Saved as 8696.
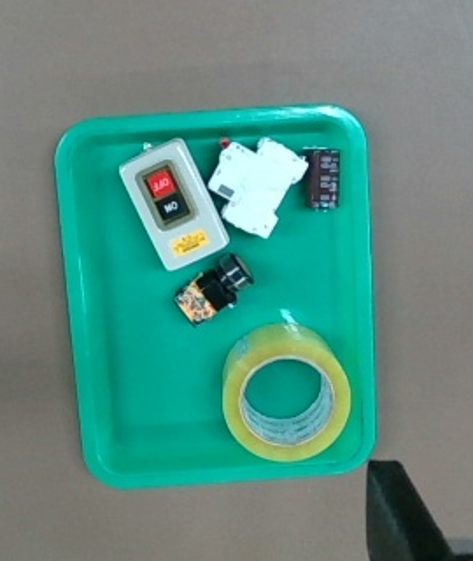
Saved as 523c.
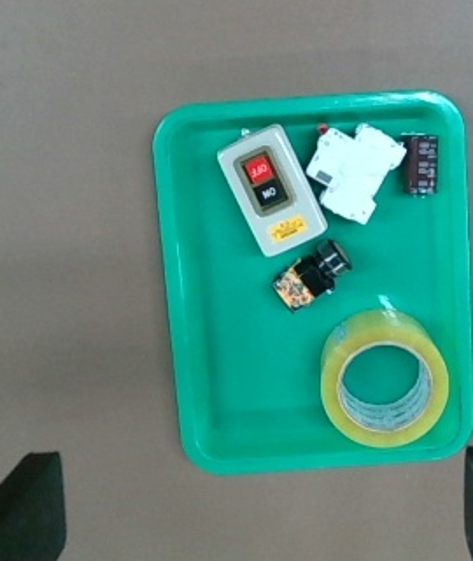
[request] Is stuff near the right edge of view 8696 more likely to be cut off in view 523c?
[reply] yes
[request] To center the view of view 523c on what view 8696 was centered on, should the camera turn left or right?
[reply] right
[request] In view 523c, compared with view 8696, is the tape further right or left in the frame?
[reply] right
